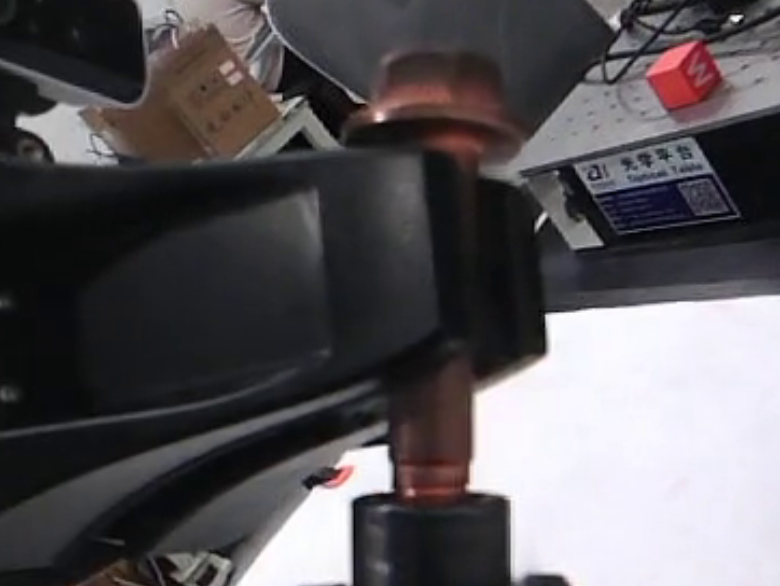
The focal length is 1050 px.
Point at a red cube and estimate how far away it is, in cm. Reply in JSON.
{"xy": [684, 76], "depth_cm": 66.6}
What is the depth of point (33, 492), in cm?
12.6
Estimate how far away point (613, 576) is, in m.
0.476
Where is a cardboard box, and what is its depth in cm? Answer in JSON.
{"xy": [205, 108], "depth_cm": 211.6}
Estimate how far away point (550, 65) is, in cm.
151.5
